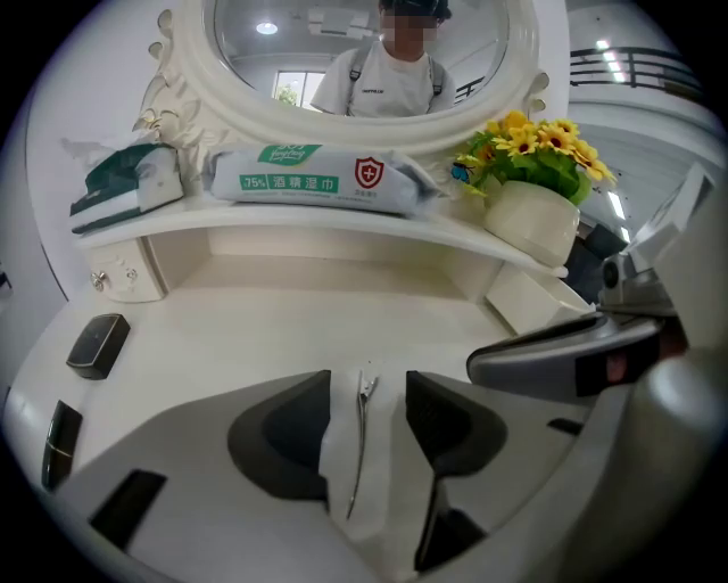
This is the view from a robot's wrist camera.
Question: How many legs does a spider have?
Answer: A spider has eight legs.

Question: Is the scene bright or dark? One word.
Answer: Bright

Question: Any idea how far the thin metal clip near (362, 437) is from the surface at (371, 289)?
Answer: 151 millimeters.

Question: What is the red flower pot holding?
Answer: The pot is white; it holds yellow flowers.

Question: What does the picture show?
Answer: A gripper reaches over a white vanity table with a mirror, wipes, tissues, a flower pot and a thin metal clip.

